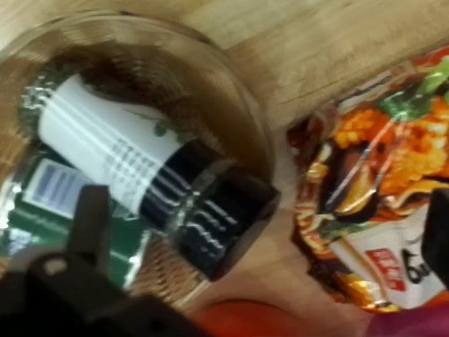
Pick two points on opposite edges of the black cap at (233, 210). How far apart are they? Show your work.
Real size ≈ 4.6 cm
Endpoints: (192, 263), (259, 179)
Size in pixels = √((259 - 192)² + (263 - 179)²) = 107 px
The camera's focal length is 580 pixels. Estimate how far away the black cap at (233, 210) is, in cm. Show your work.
Depth = focal length × real size / size in pixels = 580 × 4.6 / 107 = 24.9 cm
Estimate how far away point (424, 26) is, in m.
0.282
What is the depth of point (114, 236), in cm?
27.5
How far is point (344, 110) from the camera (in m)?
0.279
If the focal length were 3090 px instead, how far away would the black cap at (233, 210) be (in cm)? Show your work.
Depth = focal length × real size / size in pixels = 3090 × 4.6 / 107 = 132.8 cm
